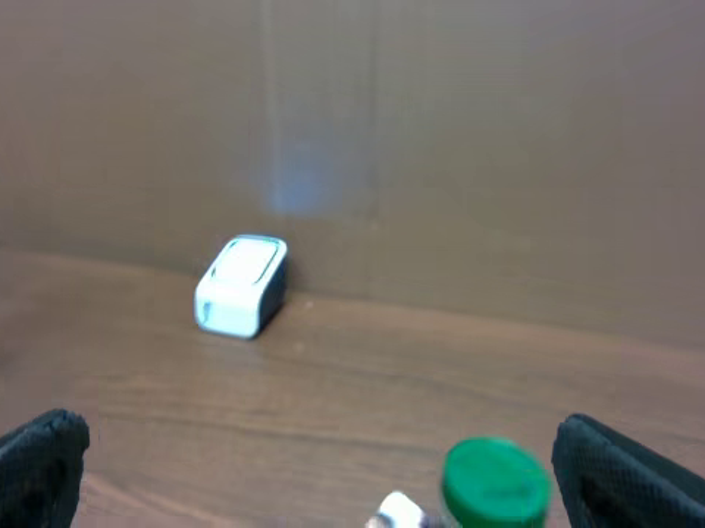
Relative to where the jaws point in the wrist view, the bottle at column 495, row 478 is 18 centimetres down.
To reach the bottle at column 495, row 478, the hand has to go right.
Along the tool axis, the bottle at column 495, row 478 sits beyond the tool tip by 15 centimetres.
